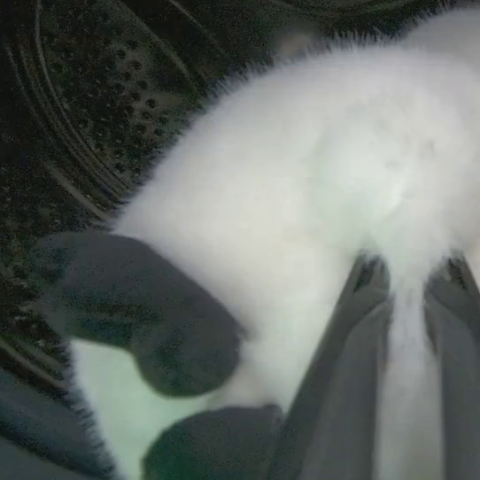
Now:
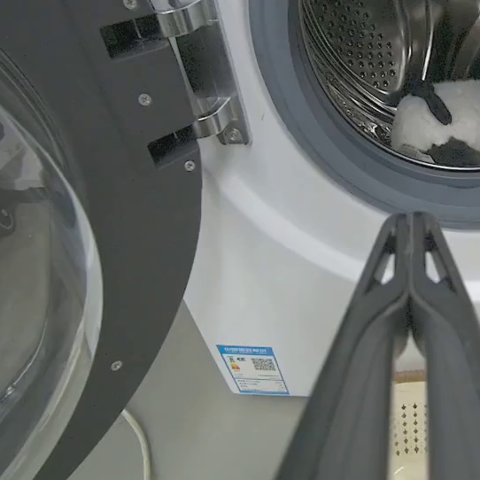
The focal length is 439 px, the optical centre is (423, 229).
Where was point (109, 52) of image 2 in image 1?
out of view
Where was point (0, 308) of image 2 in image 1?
out of view
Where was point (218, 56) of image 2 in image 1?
out of view
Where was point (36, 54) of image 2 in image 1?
out of view
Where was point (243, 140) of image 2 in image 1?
out of view
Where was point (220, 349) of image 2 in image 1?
out of view
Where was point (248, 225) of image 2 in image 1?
out of view
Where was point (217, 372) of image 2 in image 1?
out of view
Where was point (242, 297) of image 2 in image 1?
out of view
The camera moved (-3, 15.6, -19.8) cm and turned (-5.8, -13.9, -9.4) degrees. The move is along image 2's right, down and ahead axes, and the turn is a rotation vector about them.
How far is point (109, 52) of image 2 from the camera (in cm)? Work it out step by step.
Match in image 1: out of view, so can't triangulate
Estimated depth ≈ 27.0 cm
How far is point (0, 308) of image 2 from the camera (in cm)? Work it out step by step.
Match in image 1: out of view, so can't triangulate
Estimated depth ≈ 27.4 cm
